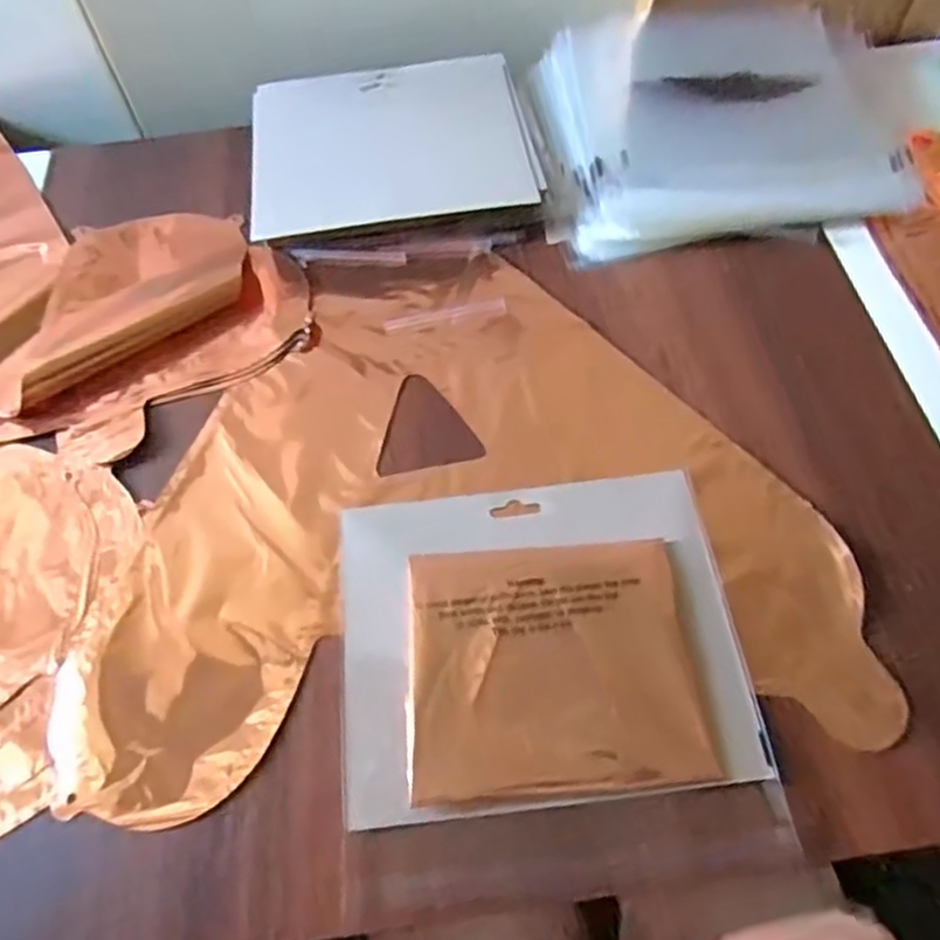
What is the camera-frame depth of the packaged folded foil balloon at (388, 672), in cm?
36.9
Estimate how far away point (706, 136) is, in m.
0.542
